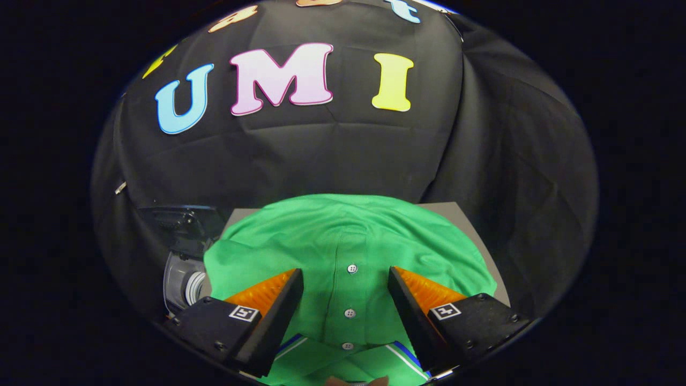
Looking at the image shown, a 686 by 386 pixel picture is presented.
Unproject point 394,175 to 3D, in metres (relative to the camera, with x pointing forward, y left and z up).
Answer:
(0.766, -0.210, 0.131)

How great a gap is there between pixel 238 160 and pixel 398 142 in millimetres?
634

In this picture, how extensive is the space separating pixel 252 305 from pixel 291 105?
24.29 inches

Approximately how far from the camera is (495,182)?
1.630 ft

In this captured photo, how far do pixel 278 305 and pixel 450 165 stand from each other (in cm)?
80.3

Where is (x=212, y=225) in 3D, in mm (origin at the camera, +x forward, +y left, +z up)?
(706, 705, -152)

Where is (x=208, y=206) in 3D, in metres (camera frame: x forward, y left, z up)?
(0.635, 0.655, -0.034)

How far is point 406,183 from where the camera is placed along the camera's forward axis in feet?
2.667

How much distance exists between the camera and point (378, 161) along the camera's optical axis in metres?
0.703

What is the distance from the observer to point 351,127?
589 millimetres

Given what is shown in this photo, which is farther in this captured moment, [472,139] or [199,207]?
[199,207]

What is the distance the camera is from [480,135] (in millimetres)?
490

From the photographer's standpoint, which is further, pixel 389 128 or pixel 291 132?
pixel 389 128

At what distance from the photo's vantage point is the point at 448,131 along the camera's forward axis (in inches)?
23.66

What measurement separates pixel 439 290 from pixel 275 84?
2.214ft

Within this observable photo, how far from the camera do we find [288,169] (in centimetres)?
63.9

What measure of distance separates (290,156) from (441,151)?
636 millimetres

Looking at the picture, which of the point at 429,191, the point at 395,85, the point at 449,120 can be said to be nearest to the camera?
the point at 395,85

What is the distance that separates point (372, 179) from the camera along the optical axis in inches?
29.96

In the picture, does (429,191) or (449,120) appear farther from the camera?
(429,191)

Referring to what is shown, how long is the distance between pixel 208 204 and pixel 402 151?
914 mm

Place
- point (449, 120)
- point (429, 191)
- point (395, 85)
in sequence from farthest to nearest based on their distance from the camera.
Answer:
1. point (429, 191)
2. point (449, 120)
3. point (395, 85)

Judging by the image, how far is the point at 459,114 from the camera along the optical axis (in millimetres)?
526
